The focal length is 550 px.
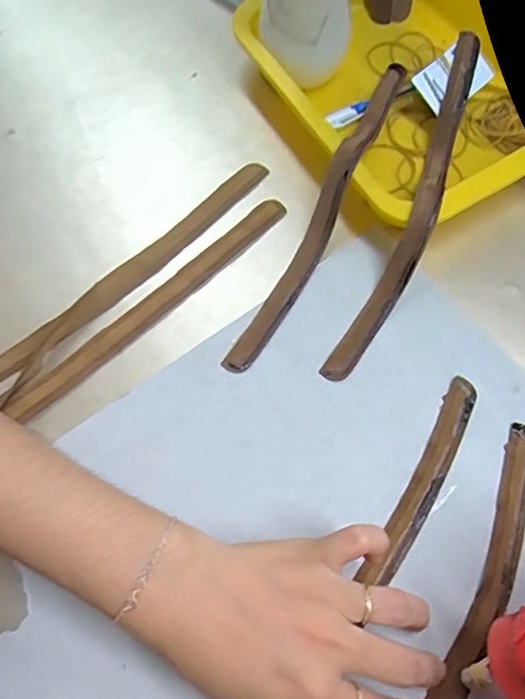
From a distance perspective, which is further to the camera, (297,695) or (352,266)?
(352,266)

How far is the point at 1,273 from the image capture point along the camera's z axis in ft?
1.33

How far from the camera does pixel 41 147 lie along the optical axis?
0.45m

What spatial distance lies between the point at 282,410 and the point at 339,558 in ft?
0.36

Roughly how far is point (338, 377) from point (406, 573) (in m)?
0.13

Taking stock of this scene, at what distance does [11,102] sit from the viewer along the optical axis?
0.47 m

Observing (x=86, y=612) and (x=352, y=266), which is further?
(x=352, y=266)

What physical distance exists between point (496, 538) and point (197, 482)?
18.0cm

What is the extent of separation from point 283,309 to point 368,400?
8.6 centimetres

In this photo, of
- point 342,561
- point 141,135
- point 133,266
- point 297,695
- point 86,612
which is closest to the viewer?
point 297,695

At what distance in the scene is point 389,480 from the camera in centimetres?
33.9

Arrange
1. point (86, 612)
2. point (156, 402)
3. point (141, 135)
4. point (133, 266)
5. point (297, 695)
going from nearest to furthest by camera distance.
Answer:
point (297, 695), point (86, 612), point (156, 402), point (133, 266), point (141, 135)

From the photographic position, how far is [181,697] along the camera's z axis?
29.4 cm

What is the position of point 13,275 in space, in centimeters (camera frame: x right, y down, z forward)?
(-18.1, -5.4, 40.3)

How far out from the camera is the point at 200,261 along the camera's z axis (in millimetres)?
401

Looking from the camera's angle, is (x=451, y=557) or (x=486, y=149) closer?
(x=451, y=557)

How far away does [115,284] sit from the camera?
391 millimetres

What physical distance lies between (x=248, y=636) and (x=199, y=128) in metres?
0.38

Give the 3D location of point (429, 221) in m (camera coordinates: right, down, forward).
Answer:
(0.111, -0.086, 0.372)

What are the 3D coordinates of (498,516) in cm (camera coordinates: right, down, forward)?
(14.1, 10.0, 32.8)

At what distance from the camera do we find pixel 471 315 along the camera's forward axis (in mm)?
384

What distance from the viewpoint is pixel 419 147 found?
0.44 metres

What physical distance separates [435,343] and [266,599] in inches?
8.05
